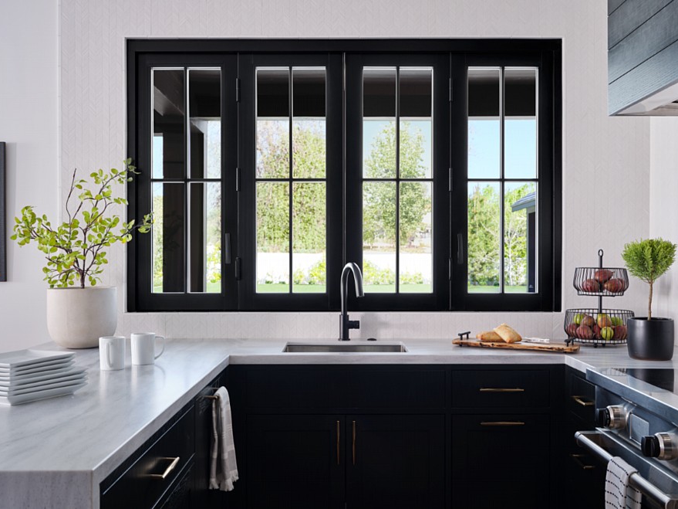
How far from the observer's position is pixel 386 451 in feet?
8.59

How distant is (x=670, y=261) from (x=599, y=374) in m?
0.70

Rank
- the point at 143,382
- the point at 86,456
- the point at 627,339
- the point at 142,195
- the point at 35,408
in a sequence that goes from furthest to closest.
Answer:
1. the point at 142,195
2. the point at 627,339
3. the point at 143,382
4. the point at 35,408
5. the point at 86,456

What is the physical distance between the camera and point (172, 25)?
3.16 metres

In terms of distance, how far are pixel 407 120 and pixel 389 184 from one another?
0.35m

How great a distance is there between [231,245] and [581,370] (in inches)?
70.8

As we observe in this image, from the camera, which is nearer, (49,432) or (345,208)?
(49,432)

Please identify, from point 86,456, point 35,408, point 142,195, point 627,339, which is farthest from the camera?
point 142,195

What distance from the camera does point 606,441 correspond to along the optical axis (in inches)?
80.3

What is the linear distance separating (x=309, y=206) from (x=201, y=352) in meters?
1.00

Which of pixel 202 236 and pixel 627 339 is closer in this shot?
pixel 627 339

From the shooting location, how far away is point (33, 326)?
126 inches

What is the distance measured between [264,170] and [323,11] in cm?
87

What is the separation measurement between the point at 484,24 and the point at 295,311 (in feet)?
5.86

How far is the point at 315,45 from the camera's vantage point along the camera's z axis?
126 inches

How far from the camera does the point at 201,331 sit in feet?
10.3

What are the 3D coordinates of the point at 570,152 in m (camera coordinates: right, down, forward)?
(1.19, -0.53, 3.15)

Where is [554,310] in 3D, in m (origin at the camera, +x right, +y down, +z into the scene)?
(1.12, 0.29, 3.18)

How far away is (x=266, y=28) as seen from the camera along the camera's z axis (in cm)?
316

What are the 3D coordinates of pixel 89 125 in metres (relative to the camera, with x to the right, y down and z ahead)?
(-1.29, -0.66, 3.15)

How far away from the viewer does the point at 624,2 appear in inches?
82.6

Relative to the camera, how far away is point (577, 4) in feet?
10.4

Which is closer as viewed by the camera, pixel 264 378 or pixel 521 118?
pixel 264 378
